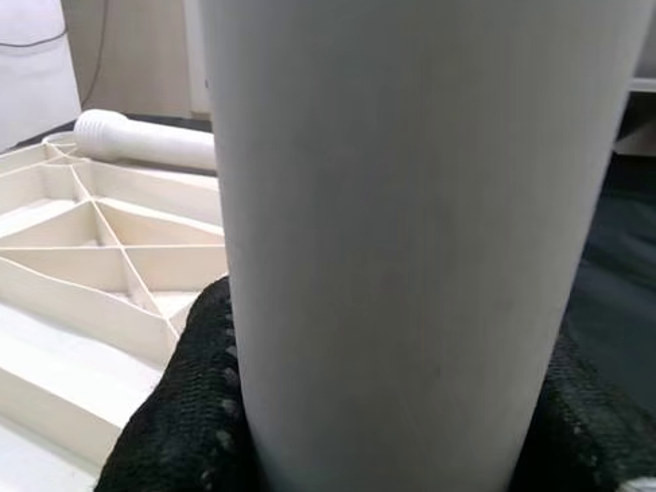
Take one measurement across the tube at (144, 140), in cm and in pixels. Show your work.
Physical size ≈ 3.7 cm
Edge pixels: (142, 161), (147, 122)
Size in the image = √((147 − 142)² + (161 − 122)²) = 39 px
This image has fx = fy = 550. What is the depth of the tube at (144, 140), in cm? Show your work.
Distance = focal length × physical size ÷ size in the image = 550 × 3.7 ÷ 39 = 52.2 cm
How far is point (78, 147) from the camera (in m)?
0.521
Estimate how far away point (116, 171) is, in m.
0.499
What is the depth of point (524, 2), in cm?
4.4
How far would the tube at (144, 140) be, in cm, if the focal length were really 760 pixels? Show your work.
Distance = focal length × physical size ÷ size in the image = 760 × 3.7 ÷ 39 = 72.1 cm
